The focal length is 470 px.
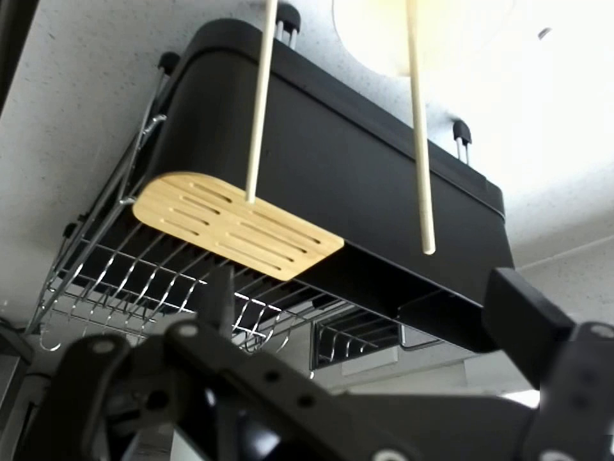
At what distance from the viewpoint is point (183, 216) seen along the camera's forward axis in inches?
10.11

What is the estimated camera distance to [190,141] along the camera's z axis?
244 millimetres

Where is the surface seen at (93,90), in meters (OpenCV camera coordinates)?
(-0.204, -0.133, 0.432)

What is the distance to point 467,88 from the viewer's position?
42.0 centimetres

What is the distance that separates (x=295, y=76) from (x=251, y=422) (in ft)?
0.856

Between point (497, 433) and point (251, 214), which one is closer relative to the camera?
point (497, 433)

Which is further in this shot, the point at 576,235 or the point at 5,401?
the point at 5,401

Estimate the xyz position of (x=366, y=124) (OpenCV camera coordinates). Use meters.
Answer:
(0.042, -0.076, 0.341)

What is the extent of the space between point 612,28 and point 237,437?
413 mm

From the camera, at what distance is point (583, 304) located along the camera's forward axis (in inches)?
23.51

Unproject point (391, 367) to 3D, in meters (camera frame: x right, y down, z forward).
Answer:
(0.139, 0.227, 0.791)

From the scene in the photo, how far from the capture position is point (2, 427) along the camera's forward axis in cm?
105.3

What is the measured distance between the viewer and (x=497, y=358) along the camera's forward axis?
65.1 cm

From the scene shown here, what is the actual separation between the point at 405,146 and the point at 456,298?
12.6 centimetres

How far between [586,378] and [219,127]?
0.675ft

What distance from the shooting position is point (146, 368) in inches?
4.22

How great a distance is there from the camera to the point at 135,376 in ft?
0.344

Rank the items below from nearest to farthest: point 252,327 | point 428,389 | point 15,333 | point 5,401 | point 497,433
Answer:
point 497,433 < point 252,327 < point 428,389 < point 15,333 < point 5,401

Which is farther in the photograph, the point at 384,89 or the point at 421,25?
the point at 384,89

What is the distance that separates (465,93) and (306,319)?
13.92 inches

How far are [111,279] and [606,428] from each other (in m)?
0.567

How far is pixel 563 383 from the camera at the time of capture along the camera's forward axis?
94 millimetres

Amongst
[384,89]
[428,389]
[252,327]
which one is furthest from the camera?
[428,389]
